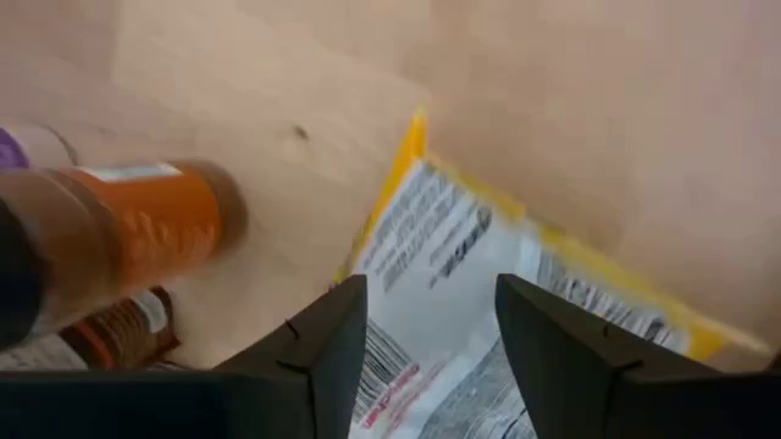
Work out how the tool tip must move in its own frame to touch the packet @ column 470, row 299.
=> 0.5 inches to the right, 0.3 inches down, 0.3 inches forward.
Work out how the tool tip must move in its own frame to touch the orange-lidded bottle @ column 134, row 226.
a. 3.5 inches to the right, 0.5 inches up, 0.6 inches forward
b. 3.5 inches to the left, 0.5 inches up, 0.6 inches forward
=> b
